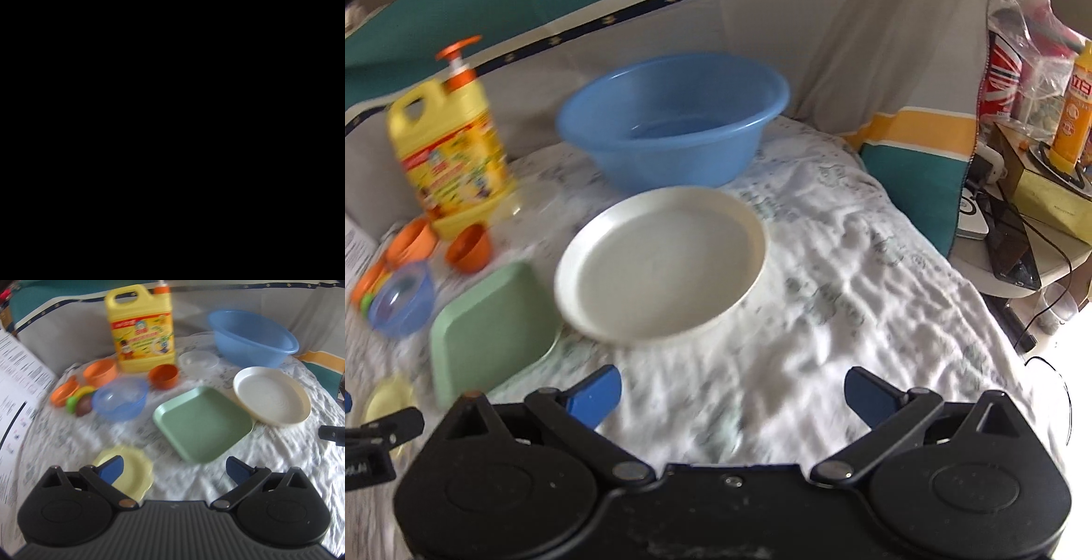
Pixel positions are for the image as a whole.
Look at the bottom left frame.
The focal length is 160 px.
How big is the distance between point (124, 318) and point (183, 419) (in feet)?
0.841

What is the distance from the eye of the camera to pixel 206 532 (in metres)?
0.045

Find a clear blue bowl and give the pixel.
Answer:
(120, 397)

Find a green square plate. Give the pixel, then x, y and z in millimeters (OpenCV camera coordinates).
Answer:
[204,423], at (52, 9, 274)

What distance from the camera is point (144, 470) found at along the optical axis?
21.9cm

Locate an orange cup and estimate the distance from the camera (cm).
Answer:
(163, 376), 35.1 cm

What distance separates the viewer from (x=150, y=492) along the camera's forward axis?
19.9 centimetres

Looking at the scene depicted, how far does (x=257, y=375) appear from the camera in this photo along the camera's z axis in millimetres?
357

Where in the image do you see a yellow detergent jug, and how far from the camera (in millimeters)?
[142, 329], 320 millimeters

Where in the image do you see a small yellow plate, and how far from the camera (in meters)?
(131, 472), 0.220 meters

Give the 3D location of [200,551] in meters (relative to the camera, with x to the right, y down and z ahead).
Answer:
(0.008, 0.041, 0.036)

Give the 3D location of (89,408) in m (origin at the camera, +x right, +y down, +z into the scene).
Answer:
(-0.185, -0.021, 0.315)

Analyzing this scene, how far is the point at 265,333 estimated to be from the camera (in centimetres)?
42.4

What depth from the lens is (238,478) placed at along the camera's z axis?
0.360 ft

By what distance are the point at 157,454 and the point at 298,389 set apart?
35.7 centimetres

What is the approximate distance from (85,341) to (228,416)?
52.0cm

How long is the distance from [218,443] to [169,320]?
0.933 ft

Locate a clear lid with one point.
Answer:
[198, 359]

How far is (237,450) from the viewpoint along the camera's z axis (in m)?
0.233

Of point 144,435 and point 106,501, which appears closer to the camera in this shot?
point 106,501

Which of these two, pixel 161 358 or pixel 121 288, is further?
pixel 161 358

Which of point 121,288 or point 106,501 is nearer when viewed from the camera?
point 106,501

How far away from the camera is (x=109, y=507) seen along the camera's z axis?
0.180 feet
